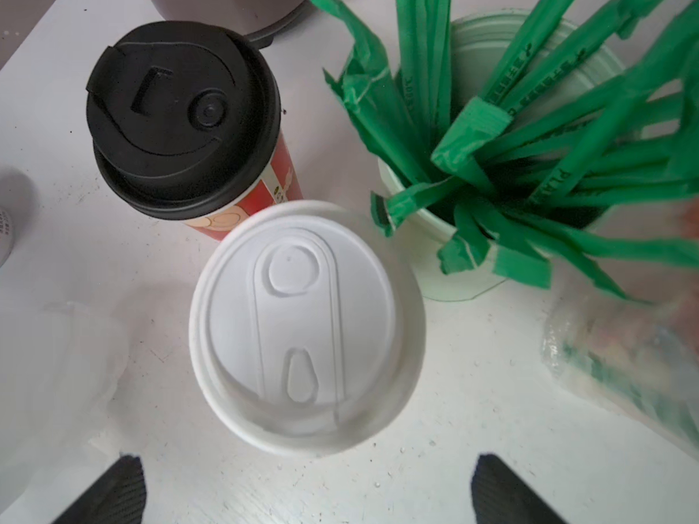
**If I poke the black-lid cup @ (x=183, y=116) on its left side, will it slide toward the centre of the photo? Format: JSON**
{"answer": "yes"}

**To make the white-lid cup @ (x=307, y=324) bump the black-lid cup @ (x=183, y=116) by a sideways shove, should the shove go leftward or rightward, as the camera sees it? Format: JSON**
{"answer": "leftward"}

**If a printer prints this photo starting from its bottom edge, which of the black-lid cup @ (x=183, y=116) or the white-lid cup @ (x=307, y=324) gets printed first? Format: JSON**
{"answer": "the white-lid cup"}

